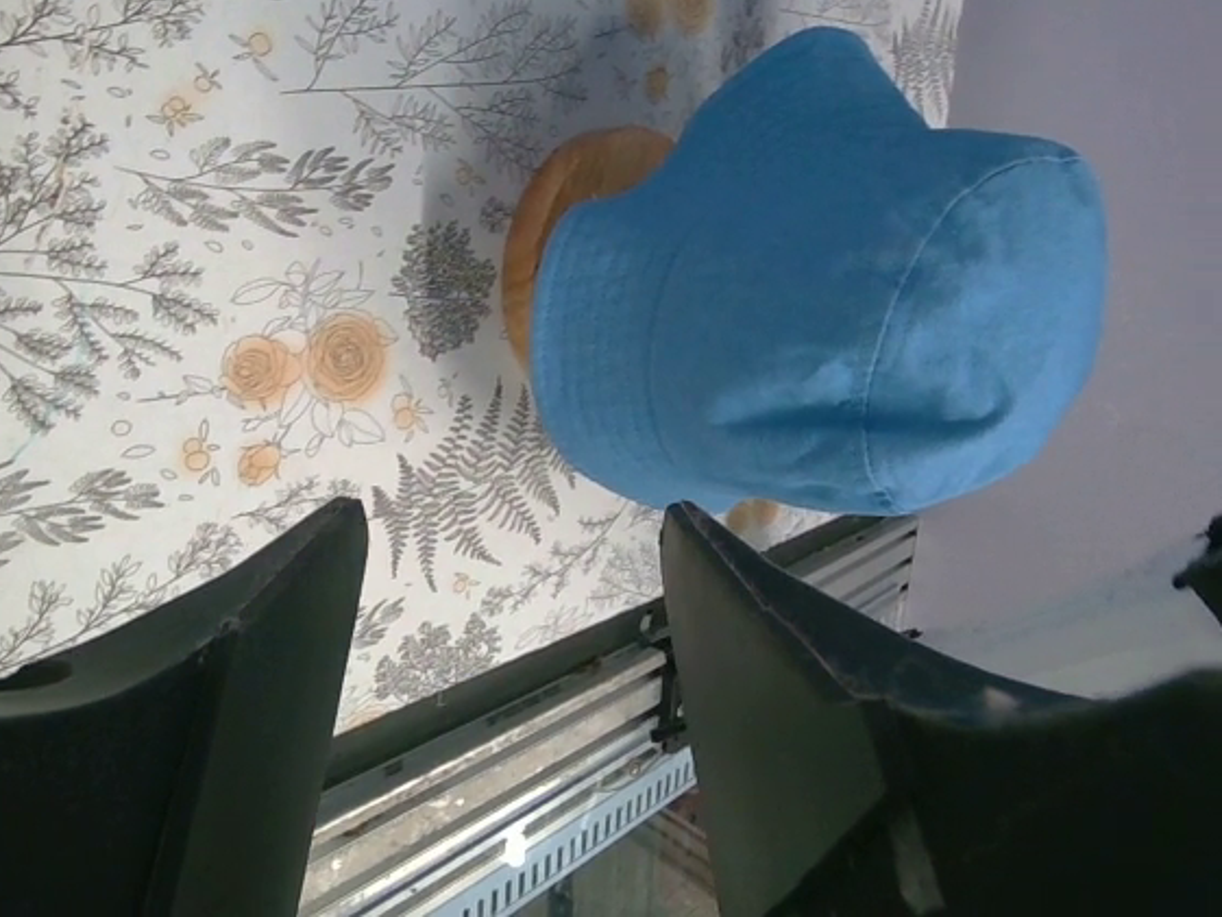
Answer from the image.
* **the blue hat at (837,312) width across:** 20.7 cm
